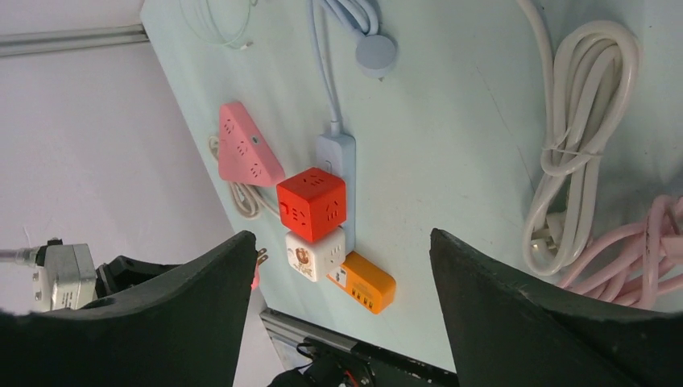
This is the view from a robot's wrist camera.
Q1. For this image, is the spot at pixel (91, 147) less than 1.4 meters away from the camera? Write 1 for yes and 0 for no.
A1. 1

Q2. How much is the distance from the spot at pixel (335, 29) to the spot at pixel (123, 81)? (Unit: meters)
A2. 0.624

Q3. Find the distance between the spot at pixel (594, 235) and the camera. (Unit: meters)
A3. 0.265

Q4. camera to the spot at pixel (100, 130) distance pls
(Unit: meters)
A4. 0.723

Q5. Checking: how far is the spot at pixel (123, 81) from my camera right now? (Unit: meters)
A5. 0.759

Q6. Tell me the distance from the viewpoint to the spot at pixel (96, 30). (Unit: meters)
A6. 0.703

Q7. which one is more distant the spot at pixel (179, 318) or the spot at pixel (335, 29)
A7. spot at pixel (335, 29)

